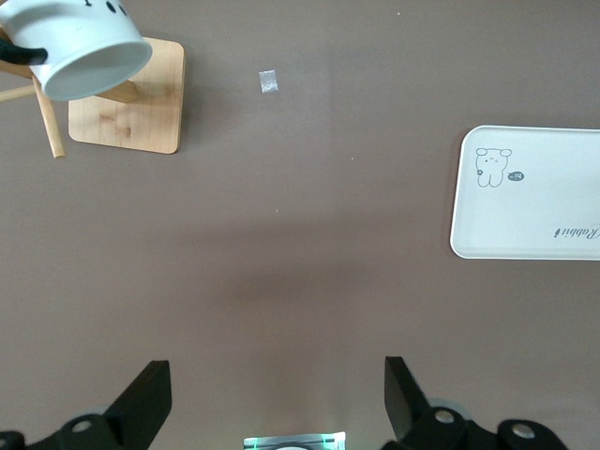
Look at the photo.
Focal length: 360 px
Operator: lateral offset of the cup from the gripper fingers?
Robot: 0.151 m to the left to line up with the cup.
Operator: Where does the black handle sit laterally compared with the fingertips?
Robot: 0.188 m to the left.
Operator: How far ahead along the tool axis is the cup from the TCP?
Robot: Estimated 0.115 m.
Operator: How far is the black handle in front of your fingers, counting only the gripper's forward direction?
Robot: It's 0.106 m.
Operator: Please report the up or down distance, in the wrist camera image, between the gripper's pointing line and the cup.
Robot: Roughly 0.186 m up.
